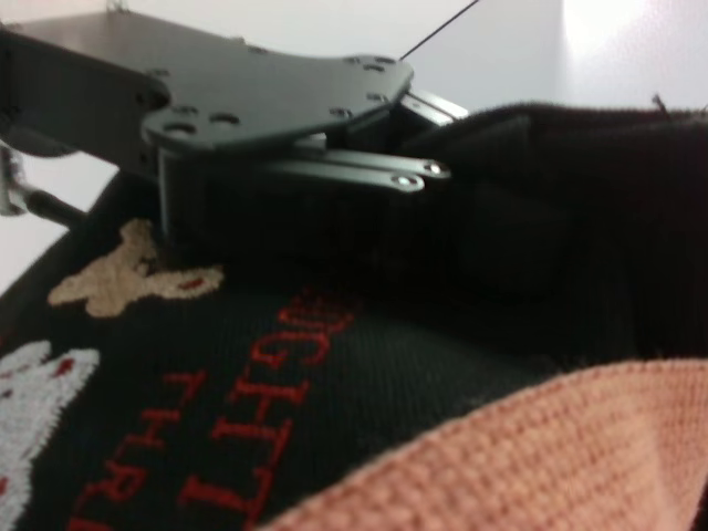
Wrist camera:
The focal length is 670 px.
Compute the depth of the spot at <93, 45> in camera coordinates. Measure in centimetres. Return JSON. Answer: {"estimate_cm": 14.1}
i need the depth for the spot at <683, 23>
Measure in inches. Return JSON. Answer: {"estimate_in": 34.9}
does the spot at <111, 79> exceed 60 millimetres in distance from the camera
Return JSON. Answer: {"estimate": true}
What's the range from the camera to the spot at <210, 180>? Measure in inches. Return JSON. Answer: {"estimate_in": 4.4}
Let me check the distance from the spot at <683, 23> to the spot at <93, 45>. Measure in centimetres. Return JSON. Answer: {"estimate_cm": 92.8}
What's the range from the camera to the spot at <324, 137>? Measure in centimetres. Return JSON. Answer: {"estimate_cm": 12.1}
